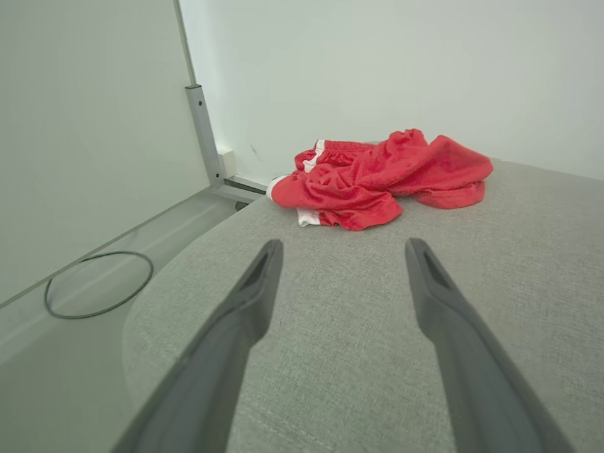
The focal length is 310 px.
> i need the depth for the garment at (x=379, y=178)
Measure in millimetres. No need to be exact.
Approximately 317 millimeters.
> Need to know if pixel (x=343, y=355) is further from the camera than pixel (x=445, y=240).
no
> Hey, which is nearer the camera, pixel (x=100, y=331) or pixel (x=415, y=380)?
Going with pixel (x=415, y=380).
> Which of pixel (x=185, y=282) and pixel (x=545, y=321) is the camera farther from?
Pixel (x=185, y=282), it's more distant.
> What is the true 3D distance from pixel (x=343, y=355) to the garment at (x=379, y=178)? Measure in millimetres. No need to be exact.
About 187 millimeters.
